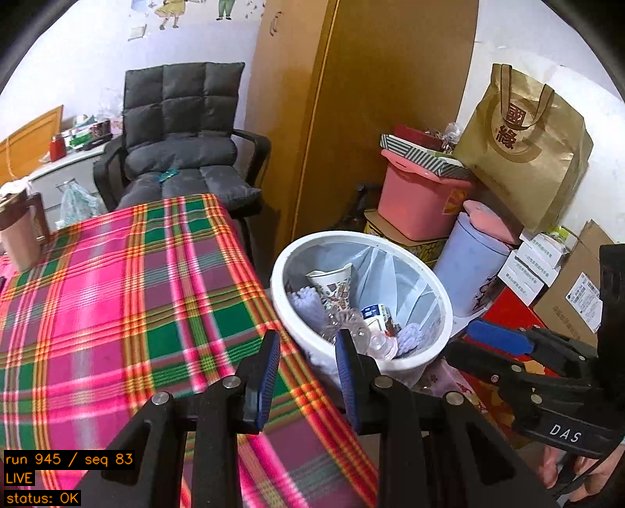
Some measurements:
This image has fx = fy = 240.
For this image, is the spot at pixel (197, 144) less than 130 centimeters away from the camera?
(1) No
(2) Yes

2

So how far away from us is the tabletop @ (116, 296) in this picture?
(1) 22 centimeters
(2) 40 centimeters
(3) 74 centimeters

1

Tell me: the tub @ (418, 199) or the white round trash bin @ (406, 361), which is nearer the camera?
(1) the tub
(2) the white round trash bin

2

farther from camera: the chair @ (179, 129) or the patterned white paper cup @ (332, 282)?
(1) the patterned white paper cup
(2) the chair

2

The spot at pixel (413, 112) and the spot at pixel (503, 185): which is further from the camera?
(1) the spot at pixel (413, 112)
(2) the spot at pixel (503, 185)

1

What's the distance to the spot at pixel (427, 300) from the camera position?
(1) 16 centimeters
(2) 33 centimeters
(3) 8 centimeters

2

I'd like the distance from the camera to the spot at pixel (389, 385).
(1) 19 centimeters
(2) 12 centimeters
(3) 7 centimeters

3

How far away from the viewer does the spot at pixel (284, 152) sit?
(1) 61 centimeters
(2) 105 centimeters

1

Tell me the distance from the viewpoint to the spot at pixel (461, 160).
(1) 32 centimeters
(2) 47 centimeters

2

